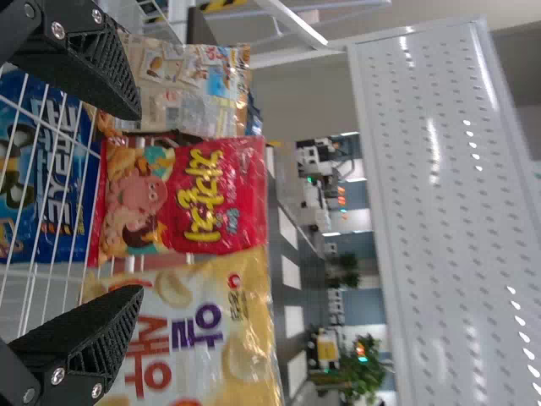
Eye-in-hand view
depth from camera for point (484, 248)
Reply in plain English.
=> From the viewpoint of this photo, point (484, 248) is 374 mm away.
the depth at point (286, 81)? Reply in plain English.
=> The picture puts point (286, 81) at a depth of 2050 mm.
how far away is point (166, 219) from the camera in this shot
Reply in plain English.
=> The estimated depth of point (166, 219) from the camera is 404 mm.
Check whether the distance from the camera to point (510, 232) is below 200 mm. Return a boolean.
=> false
